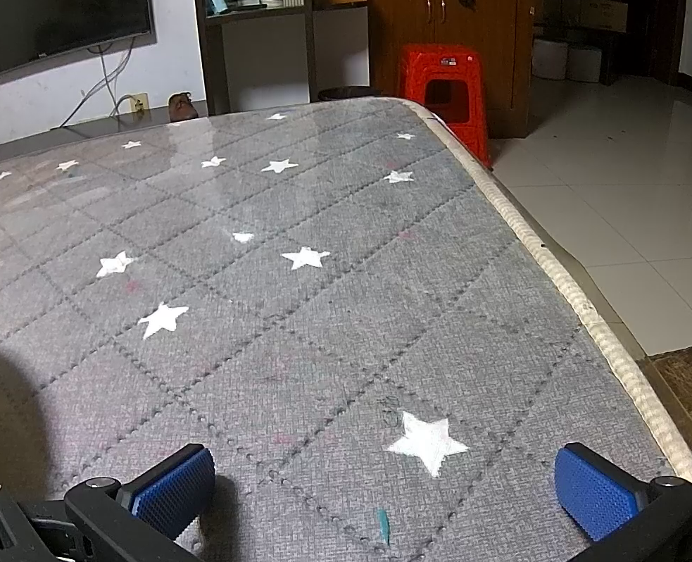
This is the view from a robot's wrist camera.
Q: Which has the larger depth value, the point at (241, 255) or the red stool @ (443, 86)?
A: the red stool @ (443, 86)
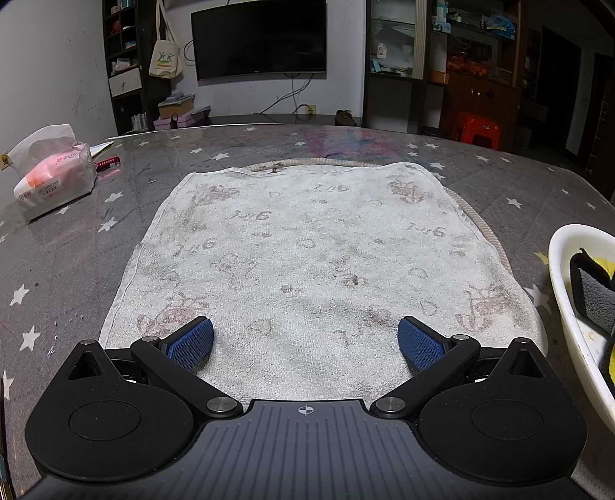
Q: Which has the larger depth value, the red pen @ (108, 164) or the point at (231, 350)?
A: the red pen @ (108, 164)
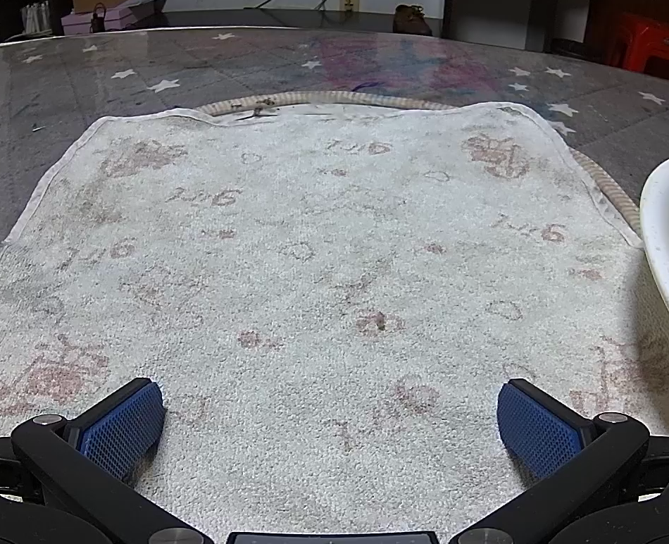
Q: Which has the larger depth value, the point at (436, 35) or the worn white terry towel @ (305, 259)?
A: the point at (436, 35)
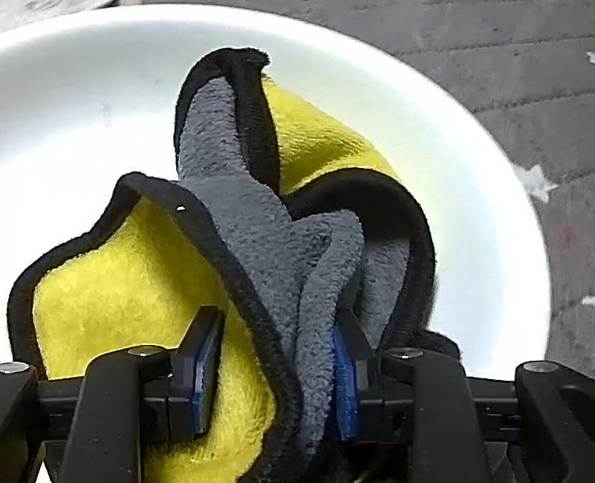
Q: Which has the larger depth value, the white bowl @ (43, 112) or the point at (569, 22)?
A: the point at (569, 22)
